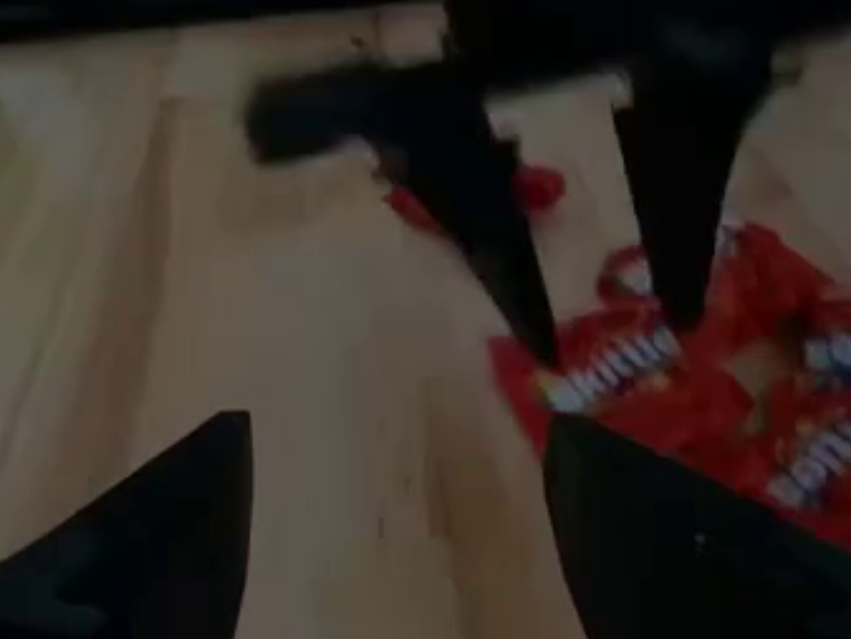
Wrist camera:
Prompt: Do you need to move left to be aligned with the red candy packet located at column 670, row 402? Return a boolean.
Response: False

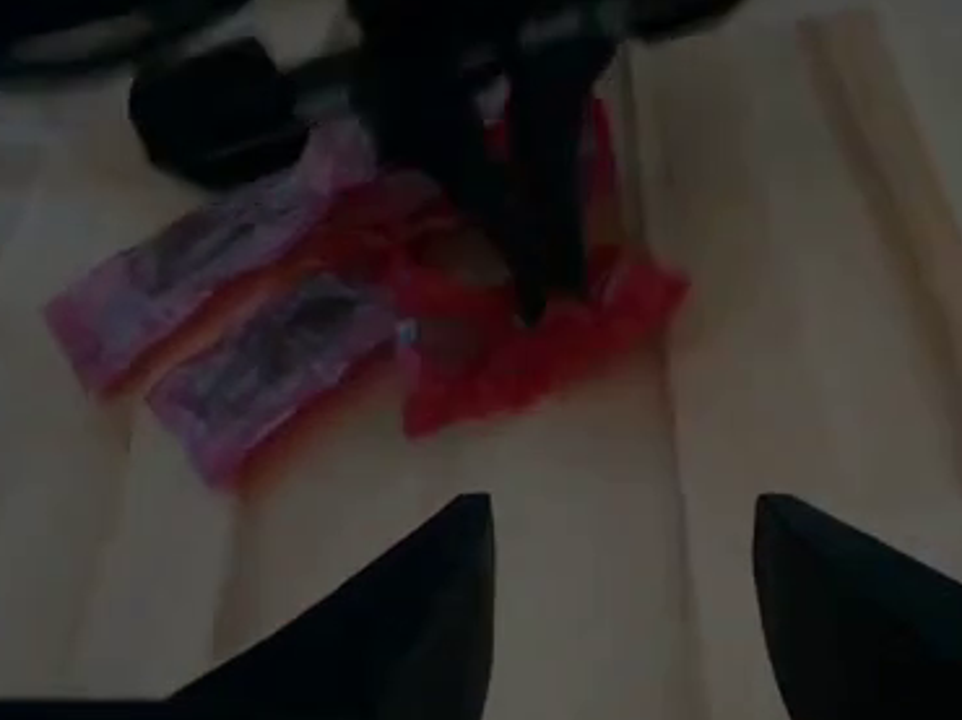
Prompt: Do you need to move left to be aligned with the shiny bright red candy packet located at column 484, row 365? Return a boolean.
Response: True

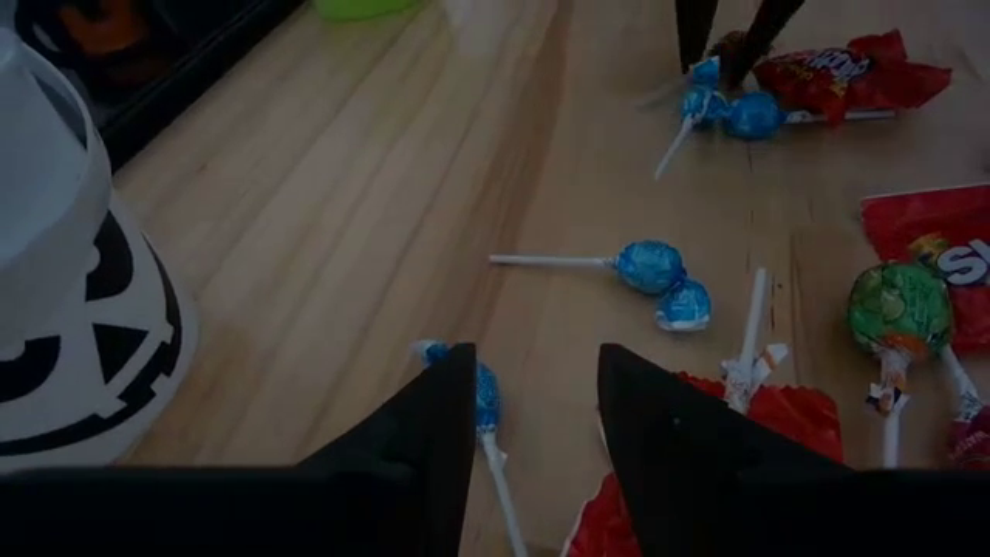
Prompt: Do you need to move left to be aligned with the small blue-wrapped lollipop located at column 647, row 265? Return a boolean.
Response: False

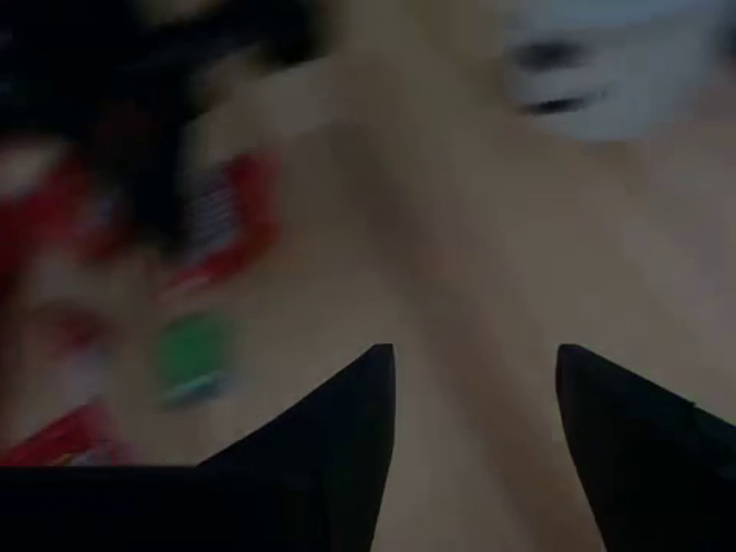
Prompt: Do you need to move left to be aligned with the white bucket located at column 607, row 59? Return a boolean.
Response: False

